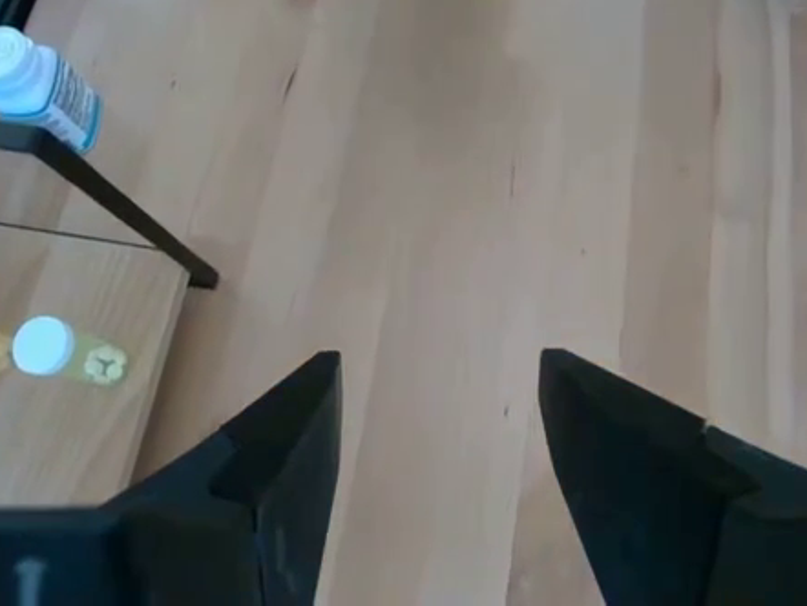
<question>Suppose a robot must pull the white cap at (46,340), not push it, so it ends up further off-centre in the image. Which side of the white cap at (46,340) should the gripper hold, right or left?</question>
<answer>left</answer>
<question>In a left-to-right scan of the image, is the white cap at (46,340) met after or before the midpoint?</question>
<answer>before</answer>
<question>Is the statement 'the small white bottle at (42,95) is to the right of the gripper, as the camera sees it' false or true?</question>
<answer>false</answer>
